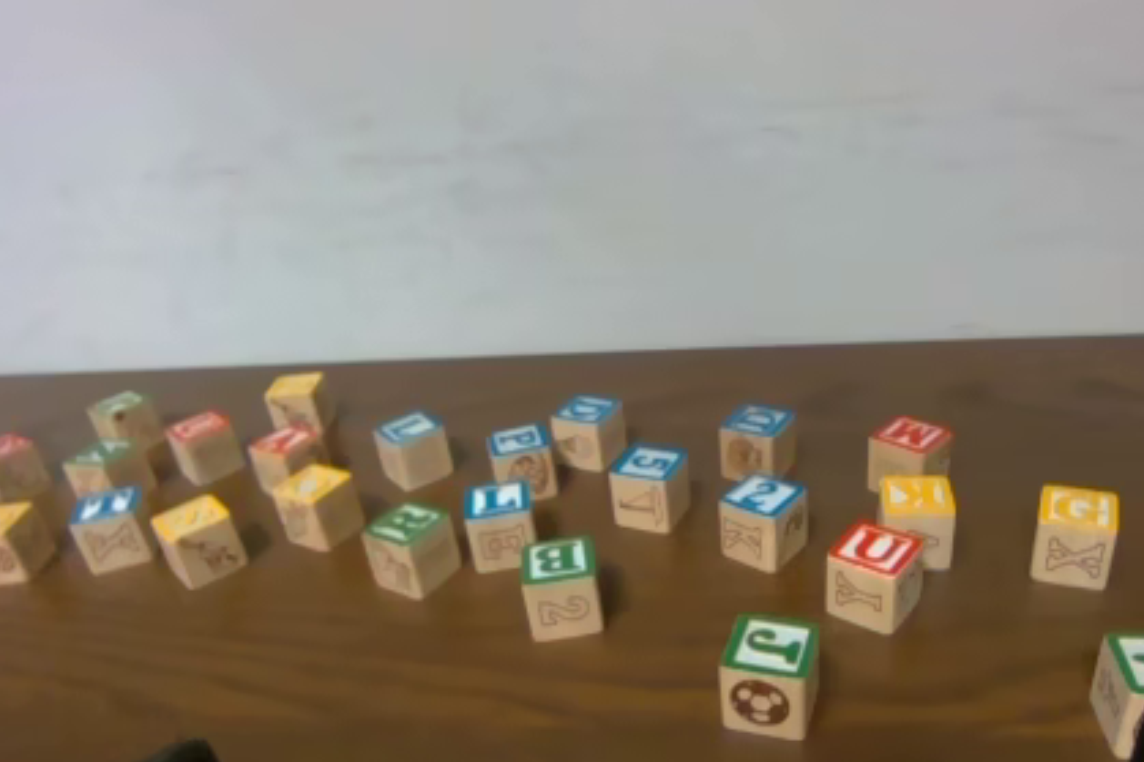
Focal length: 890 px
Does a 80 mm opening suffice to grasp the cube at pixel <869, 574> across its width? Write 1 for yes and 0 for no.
1
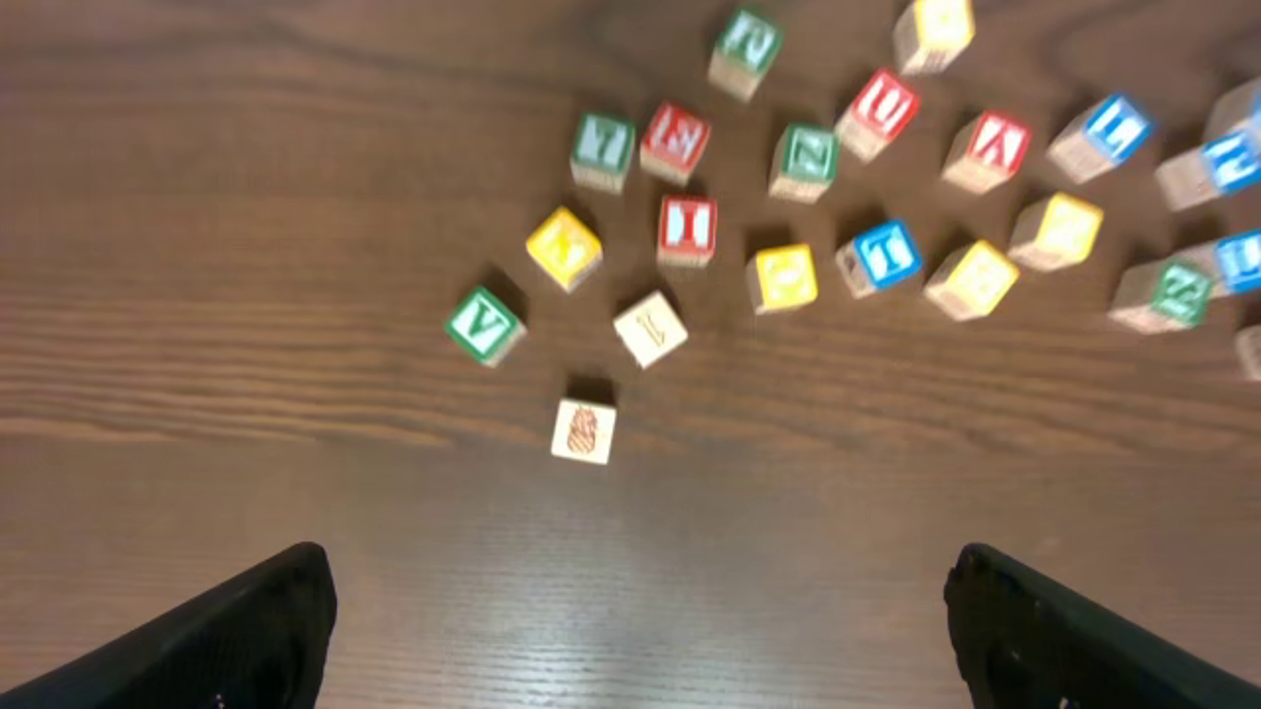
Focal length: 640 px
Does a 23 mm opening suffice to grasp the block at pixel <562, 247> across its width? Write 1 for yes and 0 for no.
0
